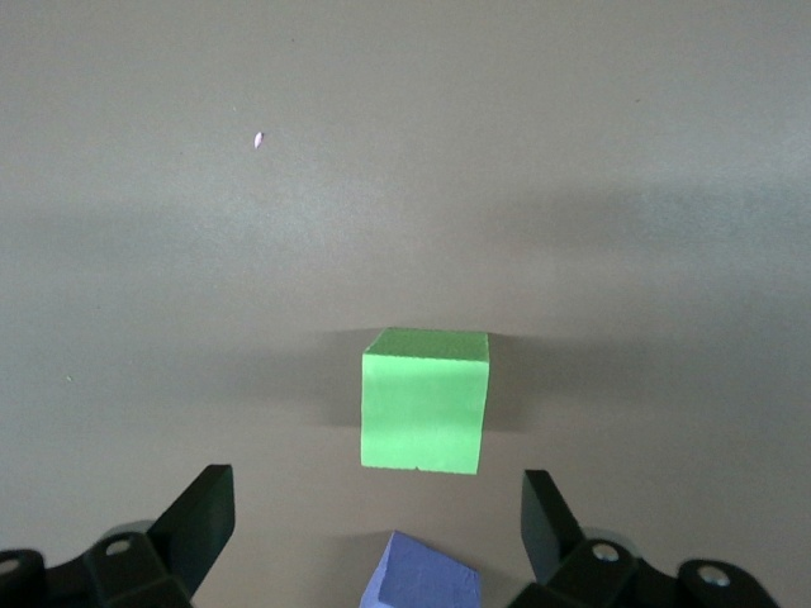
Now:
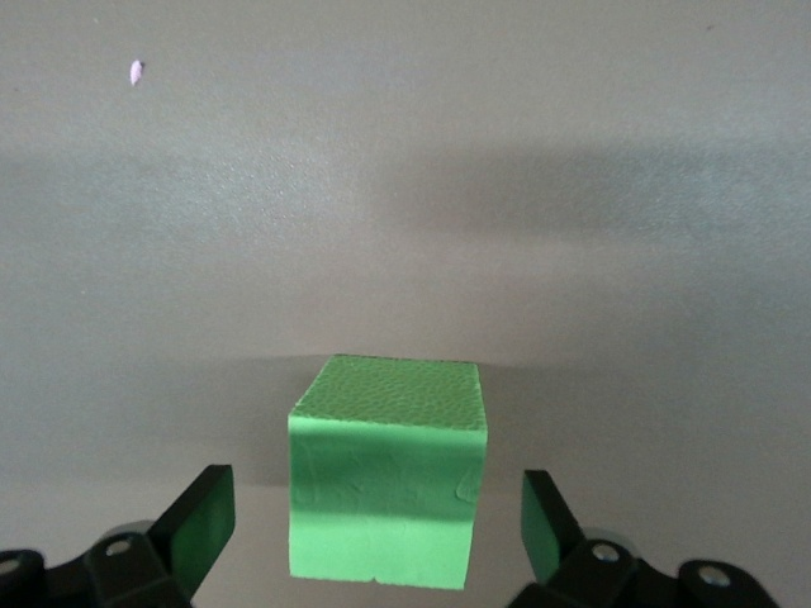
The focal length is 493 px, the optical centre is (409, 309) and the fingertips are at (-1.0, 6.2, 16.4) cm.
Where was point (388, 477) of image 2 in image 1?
[426, 395]
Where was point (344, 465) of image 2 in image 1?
[397, 387]
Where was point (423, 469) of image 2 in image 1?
[449, 389]
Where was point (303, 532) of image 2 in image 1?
[370, 434]
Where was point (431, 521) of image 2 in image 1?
[454, 426]
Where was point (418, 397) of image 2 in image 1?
[445, 347]
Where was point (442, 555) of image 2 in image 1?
[462, 450]
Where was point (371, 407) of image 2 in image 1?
[415, 351]
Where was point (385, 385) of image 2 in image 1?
[423, 342]
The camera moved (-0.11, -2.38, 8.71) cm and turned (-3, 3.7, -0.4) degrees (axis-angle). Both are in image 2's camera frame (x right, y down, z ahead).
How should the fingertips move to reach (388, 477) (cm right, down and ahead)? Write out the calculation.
In image 1: (426, 395)
Lens distortion: small
Without the rotation = (426, 395) rotated by (3, -3.7, 0.4) degrees = (394, 369)
Parallax in y = 369 − 477 = -108 px
Pixels from centre = 369 − 309 = 60 px
Depth = (focal length × move down − pixels from centre × move ahead) ÷ parallax = (493 × (-2.38) − 60 × 8.71) ÷ (-108) = (-1173.34 − 522.6) ÷ (-108) = -1695.94 ÷ (-108) = 15.7 cm
Right of the camera = (x − centre x) × depth ÷ focal length = (388 − 409) × 15.7 ÷ 493 = -0.7 cm
Down from the camera = (y − centre y) × depth ÷ focal length = (477 − 309) × 15.7 ÷ 493 = 5.4 cm
From the fingertips = (right, down, depth) − fingertips = (-0.7, 5.4, 15.7) − (-1.0, 6.2, 16.4) = (0.3, -0.8, -0.7) cm
Between the fingers? yes
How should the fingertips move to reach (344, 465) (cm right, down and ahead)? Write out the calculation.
In image 1: (397, 387)
Lens distortion: small
Without the rotation = (397, 387) rotated by (3, -3.7, 0.4) degrees = (365, 361)
Parallax in y = 361 − 465 = -104 px
Pixels from centre = 361 − 309 = 52 px
Depth = (focal length × move down − pixels from centre × move ahead) ÷ parallax = (493 × (-2.38) − 52 × 8.71) ÷ (-104) = (-1173.34 − 452.92) ÷ (-104) = -1626.26 ÷ (-104) = 15.6 cm
Right of the camera = (x − centre x) × depth ÷ focal length = (344 − 409) × 15.6 ÷ 493 = -2.1 cm
Down from the camera = (y − centre y) × depth ÷ focal length = (465 − 309) × 15.6 ÷ 493 = 4.9 cm
From the fingertips = (right, down, depth) − fingertips = (-2.1, 4.9, 15.6) − (-1.0, 6.2, 16.4) = (-1.1, -1.3, -0.8) cm
Between the fingers? maybe
